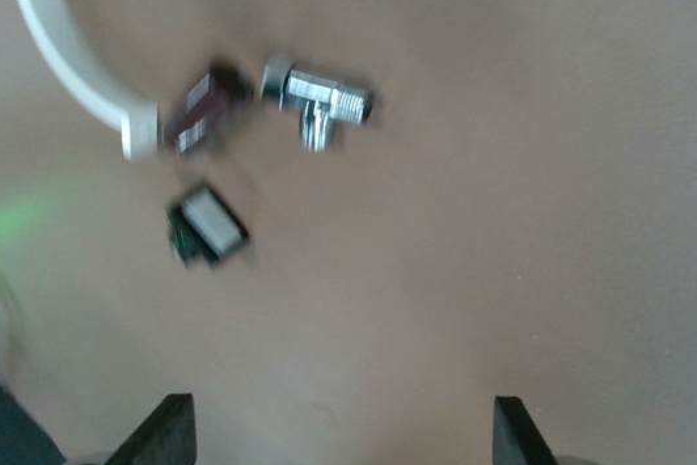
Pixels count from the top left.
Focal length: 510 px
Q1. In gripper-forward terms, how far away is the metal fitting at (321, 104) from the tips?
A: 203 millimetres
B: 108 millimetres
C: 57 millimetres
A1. B

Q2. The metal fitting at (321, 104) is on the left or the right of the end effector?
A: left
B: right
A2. A

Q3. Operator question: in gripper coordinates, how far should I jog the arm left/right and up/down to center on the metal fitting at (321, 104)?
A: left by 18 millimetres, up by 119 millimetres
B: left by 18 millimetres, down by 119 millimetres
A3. A

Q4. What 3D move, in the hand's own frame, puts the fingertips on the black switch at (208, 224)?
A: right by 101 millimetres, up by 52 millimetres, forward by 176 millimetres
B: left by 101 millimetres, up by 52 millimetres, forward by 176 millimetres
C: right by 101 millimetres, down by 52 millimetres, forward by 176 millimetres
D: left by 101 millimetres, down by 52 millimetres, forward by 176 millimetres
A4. B

